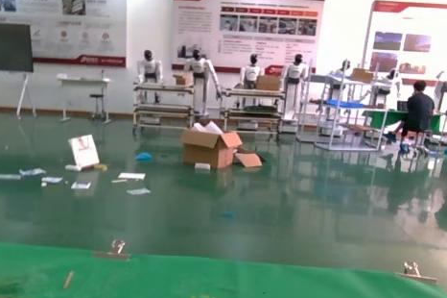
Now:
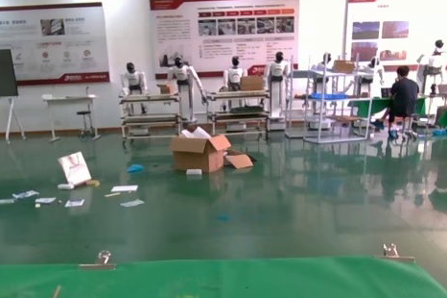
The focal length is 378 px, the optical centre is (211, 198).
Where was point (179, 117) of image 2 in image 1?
[192, 110]
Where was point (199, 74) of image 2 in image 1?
[216, 68]
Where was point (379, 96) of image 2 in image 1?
[394, 109]
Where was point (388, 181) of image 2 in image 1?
[394, 194]
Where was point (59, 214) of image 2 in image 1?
[64, 195]
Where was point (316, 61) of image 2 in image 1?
[334, 66]
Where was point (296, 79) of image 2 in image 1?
[313, 83]
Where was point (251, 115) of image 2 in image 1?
[264, 115]
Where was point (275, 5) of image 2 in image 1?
[299, 6]
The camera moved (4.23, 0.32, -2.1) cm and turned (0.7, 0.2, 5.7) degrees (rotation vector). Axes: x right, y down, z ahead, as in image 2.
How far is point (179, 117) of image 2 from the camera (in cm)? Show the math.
Match in image 1: (192, 110)
Lens distortion: small
Without the rotation = (192, 110) rotated by (-0.7, -0.2, -5.7) degrees = (182, 117)
Parallax in x = 182 - 179 = 3 px, too small to triangulate
Depth ≈ 621.9 cm
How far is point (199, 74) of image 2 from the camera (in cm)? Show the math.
Match in image 1: (216, 68)
Lens distortion: small
Without the rotation = (216, 68) rotated by (-0.7, -0.2, -5.7) degrees = (202, 73)
Parallax in x = 202 - 199 = 3 px, too small to triangulate
Depth ≈ 629.5 cm
